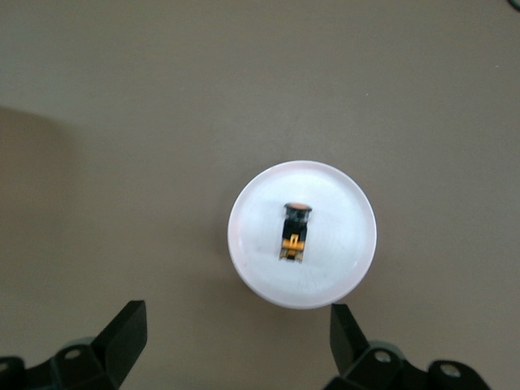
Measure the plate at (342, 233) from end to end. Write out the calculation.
True span ≈ 18.4 cm
Edge pixels: (227, 234), (376, 234)
Span in the image = 376 − 227 = 149 px
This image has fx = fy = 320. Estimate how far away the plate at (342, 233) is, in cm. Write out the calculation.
Depth = focal length × true span / span in the image = 320 × 18.4 / 149 = 39.5 cm
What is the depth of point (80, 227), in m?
0.433
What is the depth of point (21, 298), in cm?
44.4
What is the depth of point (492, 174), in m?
0.387
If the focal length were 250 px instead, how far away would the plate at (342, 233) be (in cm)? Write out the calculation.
Depth = focal length × true span / span in the image = 250 × 18.4 / 149 = 30.9 cm
